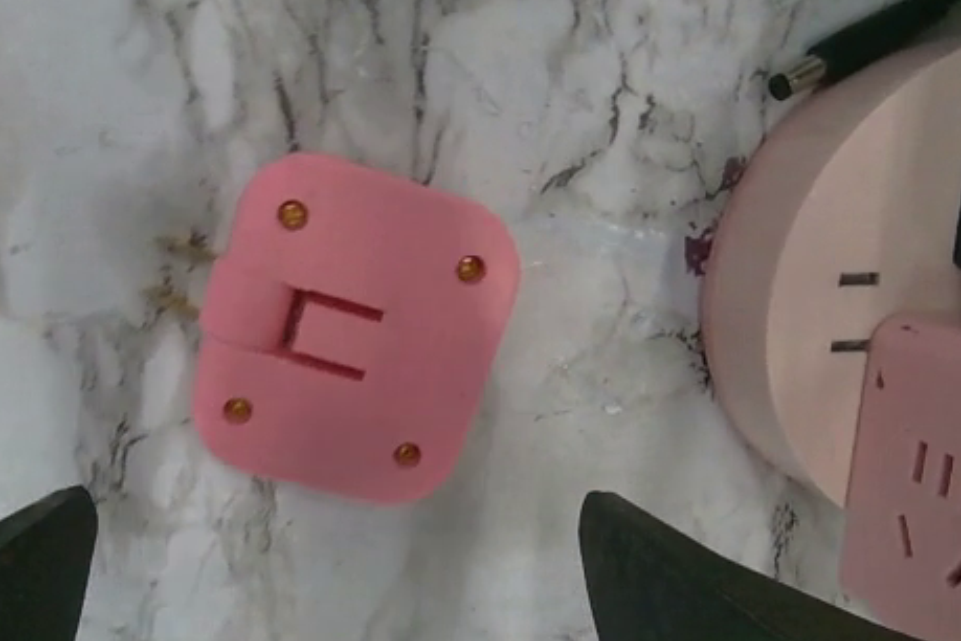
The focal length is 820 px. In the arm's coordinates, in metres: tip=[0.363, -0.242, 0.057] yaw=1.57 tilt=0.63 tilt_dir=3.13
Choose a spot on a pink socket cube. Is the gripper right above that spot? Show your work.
Pink socket cube: at (953, 459)
Going straight down, the gripper lands at: (339, 474)
Gap right in the image ≈ 0.102 m
Gap up in the image ≈ 0.014 m
Image right, in the arm's axes = (cos(yaw), sin(yaw)) = (cos(1.57), sin(1.57)) = (0.001, 1.000)
Image up, in the arm's axes = (-sin(yaw), cos(yaw)) = (-1.000, 0.001)
Move = gap right · image right + gap up · image up = 0.102 · (0.001, 1.000) + 0.014 · (-1.000, 0.001) = (-0.014, 0.102) m
Goal = tip + move = (0.363, -0.242) + (-0.014, 0.102) = (0.349, -0.140) m
Length of the move = √((-0.014)² + 0.102²) = 0.103 m
Lined up (within 0.02 m)? 0.103 ≥ 0.02, so no
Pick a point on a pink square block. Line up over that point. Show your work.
Pink square block: at (350, 327)
Going straight down, the gripper lands at: (339, 474)
Gap right in the image ≈ 0.002 m
Gap up in the image ≈ 0.031 m
Image right, in the arm's axes = (cos(yaw), sin(yaw)) = (cos(1.57), sin(1.57)) = (0.001, 1.000)
Image up, in the arm's axes = (-sin(yaw), cos(yaw)) = (-1.000, 0.001)
Move = gap right · image right + gap up · image up = 0.002 · (0.001, 1.000) + 0.031 · (-1.000, 0.001) = (-0.031, 0.002) m
Goal = tip + move = (0.363, -0.242) + (-0.031, 0.002) = (0.332, -0.240) m
Length of the move = √((-0.031)² + 0.002²) = 0.031 m
Already lined up (within 0.02 m)? 0.031 ≥ 0.02, so no
